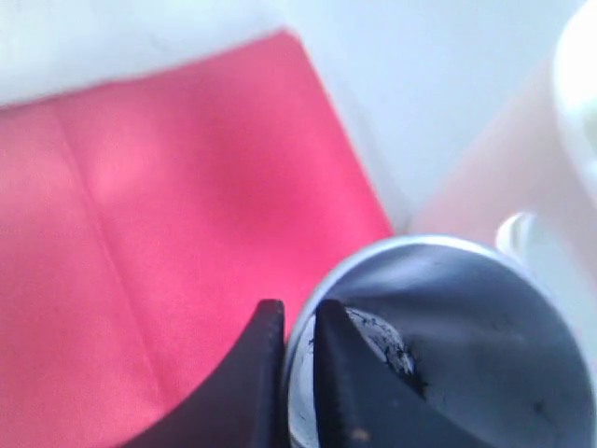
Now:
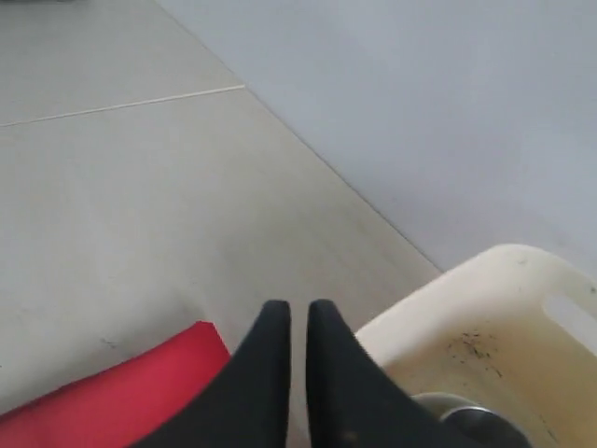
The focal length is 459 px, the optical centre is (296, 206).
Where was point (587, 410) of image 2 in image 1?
out of view
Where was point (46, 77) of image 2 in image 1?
out of view
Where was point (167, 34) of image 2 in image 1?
out of view
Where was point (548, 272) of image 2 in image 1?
out of view
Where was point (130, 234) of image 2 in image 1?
out of view
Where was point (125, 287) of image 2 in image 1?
out of view
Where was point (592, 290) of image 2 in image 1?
out of view
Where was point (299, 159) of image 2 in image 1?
out of view
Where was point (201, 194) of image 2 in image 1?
out of view
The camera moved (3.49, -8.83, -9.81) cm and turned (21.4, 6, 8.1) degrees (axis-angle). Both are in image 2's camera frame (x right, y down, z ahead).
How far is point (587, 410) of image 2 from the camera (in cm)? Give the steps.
Same point in image 1: out of view, so can't triangulate
Estimated depth ~ 38.2 cm
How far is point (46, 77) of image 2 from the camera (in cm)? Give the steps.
Same point in image 1: out of view, so can't triangulate
Estimated depth ~ 68.6 cm
